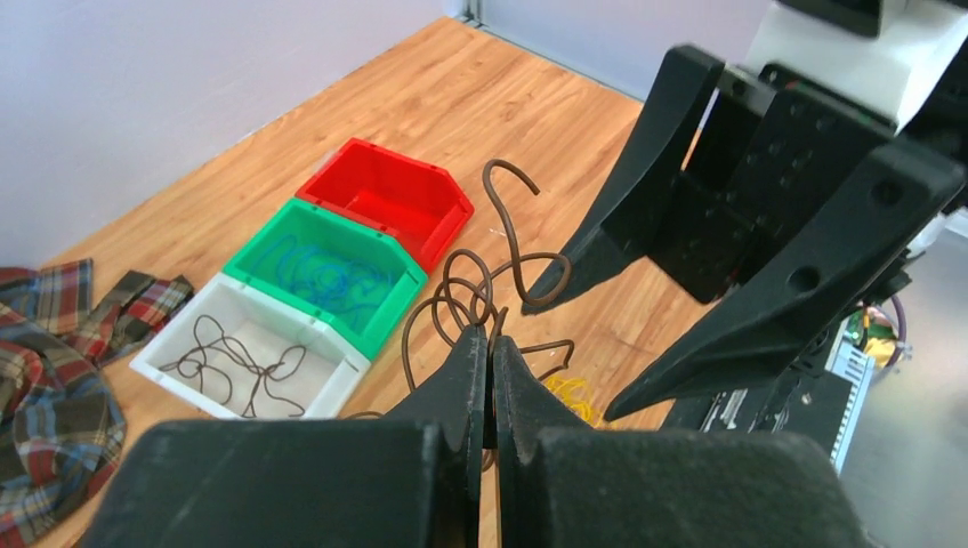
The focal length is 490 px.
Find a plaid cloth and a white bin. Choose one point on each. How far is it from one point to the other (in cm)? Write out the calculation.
Plaid cloth: at (62, 425), depth ~ 46.9 cm
White bin: at (267, 324), depth ~ 53.8 cm
Gap in the image plane ~ 19.1 cm
Depth gap = 53.8 - 46.9 = 6.9 cm
Distance = sqrt(gap in the image plane**2 + depth gap**2) = sqrt(19.1**2 + 6.9**2) = 20.3 cm
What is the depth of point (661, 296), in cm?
61.0
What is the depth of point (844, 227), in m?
0.146
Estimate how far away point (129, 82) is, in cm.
57.9
